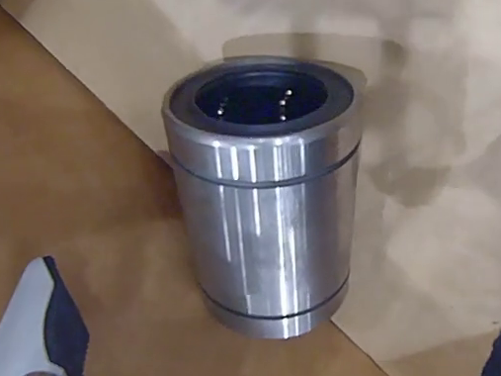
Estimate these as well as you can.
Q: Actual length of the metal cylinder @ column 263, row 133, please. Answer in mm.
A: 84
Q: open gripper how much for the metal cylinder @ column 263, row 133, in mm?
A: 47
